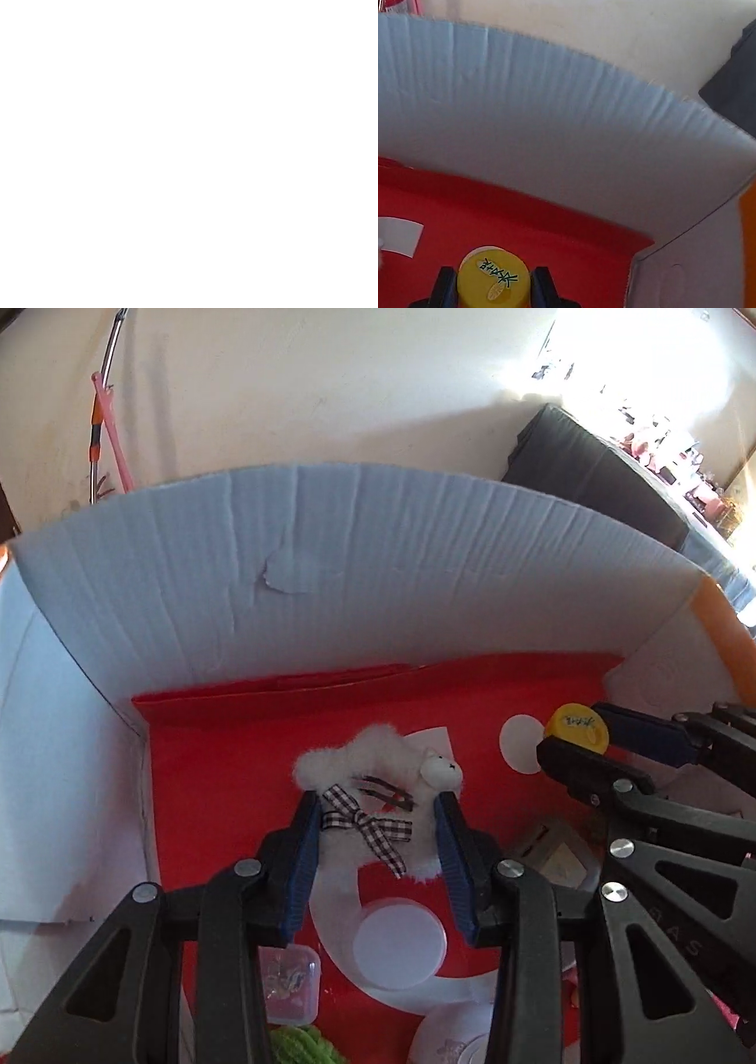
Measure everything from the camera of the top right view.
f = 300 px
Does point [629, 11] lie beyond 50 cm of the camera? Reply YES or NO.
YES
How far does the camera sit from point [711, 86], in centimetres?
105.8
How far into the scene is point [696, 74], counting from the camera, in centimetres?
107.1
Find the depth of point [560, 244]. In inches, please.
6.9
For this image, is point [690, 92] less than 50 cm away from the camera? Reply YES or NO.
NO
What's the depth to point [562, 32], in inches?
41.8
